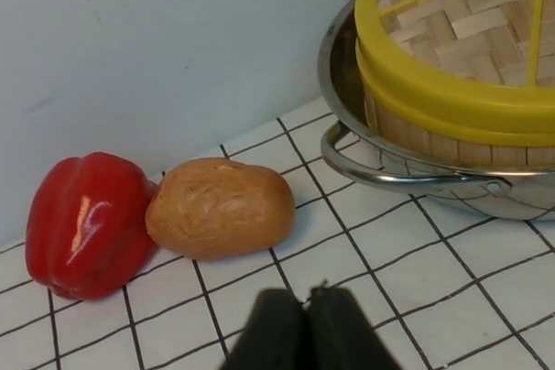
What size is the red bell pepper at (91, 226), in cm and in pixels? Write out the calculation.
True size ≈ 9.1 cm
Edge pixels: (91, 154), (91, 299)
Size in pixels = 299 − 154 = 145 px
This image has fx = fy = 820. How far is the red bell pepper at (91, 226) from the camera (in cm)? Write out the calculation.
Depth = focal length × true size / size in pixels = 820 × 9.1 / 145 = 51.5 cm
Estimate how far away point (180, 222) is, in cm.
49.8
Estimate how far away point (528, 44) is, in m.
0.461
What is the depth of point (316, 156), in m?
0.580
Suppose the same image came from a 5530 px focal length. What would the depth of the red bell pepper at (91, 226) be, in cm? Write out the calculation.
Depth = focal length × true size / size in pixels = 5530 × 9.1 / 145 = 347.1 cm
